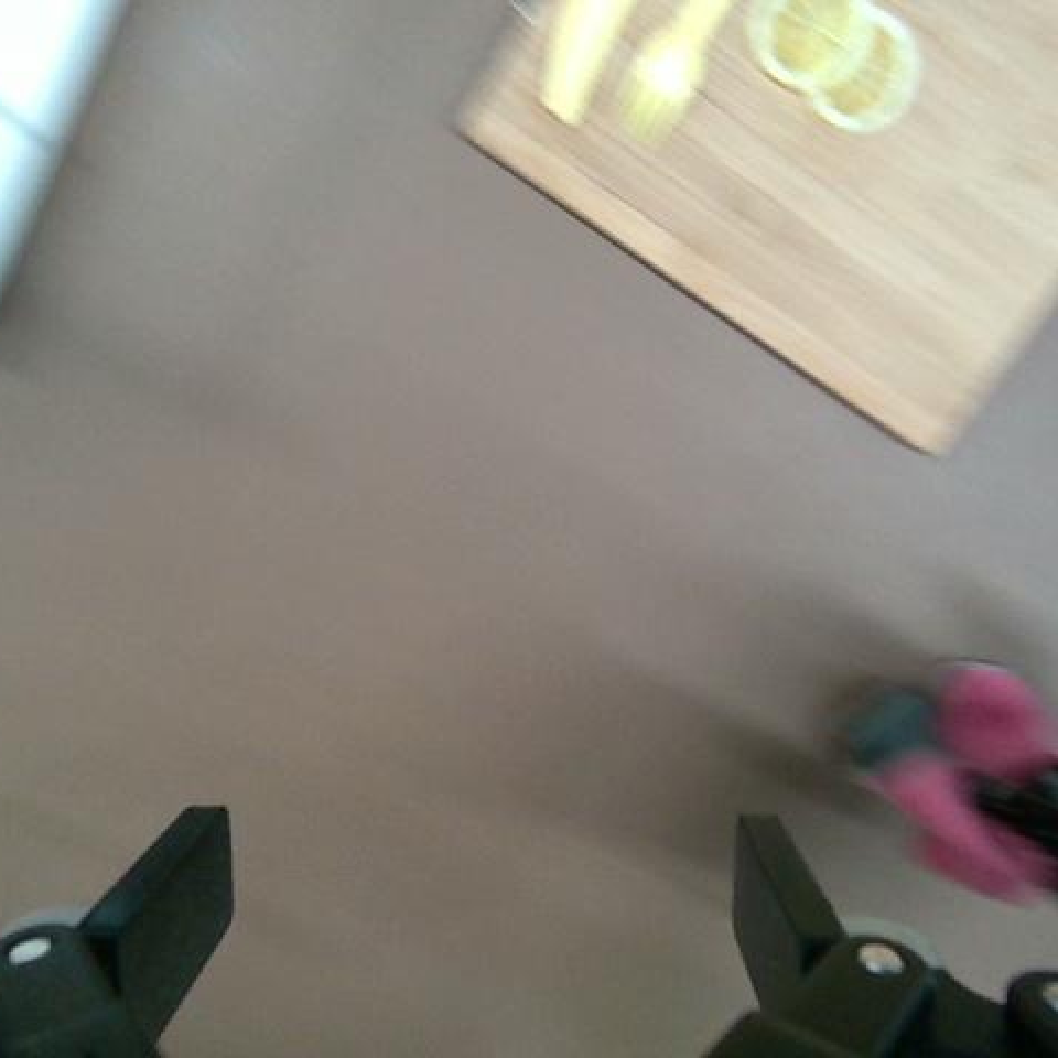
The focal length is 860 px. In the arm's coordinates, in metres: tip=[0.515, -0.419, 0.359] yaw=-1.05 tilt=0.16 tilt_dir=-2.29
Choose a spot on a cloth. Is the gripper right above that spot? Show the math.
Cloth: at (999, 717)
Going straight down, the gripper lands at: (489, 499)
Offset right in the picture ≈ 0.291 m
Offset up in the picture ≈ -0.121 m
Picture right, in the arm's axes = (cos(yaw), sin(yaw)) = (cos(-1.05), sin(-1.05)) = (0.498, -0.867)
Picture up, in the arm's axes = (-sin(yaw), cos(yaw)) = (0.867, 0.498)
Move = offset right * picture right + offset up * picture up = 0.291 * (0.498, -0.867) + (-0.121) * (0.867, 0.498) = (0.040, -0.313) m
Target = tip + move = (0.515, -0.419) + (0.040, -0.313) = (0.555, -0.732) m
Length of the move = sqrt(0.040^2 + (-0.313)^2) = 0.316 m
Lined up (within 0.02 m)? 0.316 >= 0.02, so no
